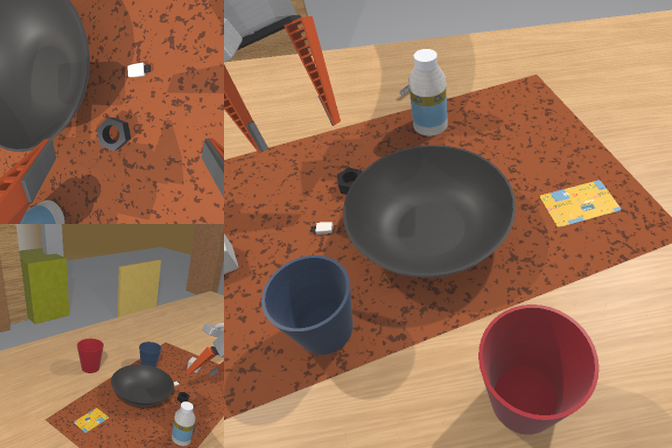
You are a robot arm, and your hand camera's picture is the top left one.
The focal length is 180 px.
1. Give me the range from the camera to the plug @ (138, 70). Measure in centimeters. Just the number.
19.8
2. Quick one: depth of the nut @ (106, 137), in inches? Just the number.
8.3
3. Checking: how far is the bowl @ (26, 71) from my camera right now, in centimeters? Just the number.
27.6
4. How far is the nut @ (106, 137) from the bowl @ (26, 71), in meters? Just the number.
0.160
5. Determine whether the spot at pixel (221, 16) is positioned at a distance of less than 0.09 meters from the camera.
No.
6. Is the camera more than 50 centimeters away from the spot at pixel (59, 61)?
No.
